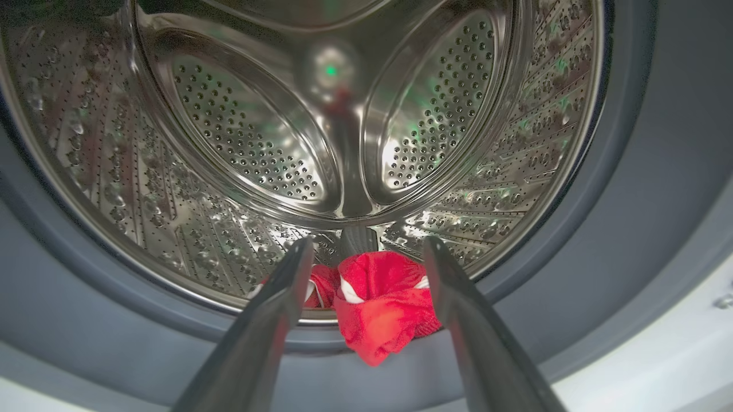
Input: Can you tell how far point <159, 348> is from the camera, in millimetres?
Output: 175 millimetres from the camera.
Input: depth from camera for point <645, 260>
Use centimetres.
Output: The camera is 10.6 centimetres from point <645, 260>.
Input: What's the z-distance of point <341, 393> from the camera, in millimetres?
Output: Roughly 184 millimetres from the viewpoint.
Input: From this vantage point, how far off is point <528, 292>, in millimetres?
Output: Looks like 150 millimetres.
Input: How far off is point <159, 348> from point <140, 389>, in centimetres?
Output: It comes to 2.6 centimetres.
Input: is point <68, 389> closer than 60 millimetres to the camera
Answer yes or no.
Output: No
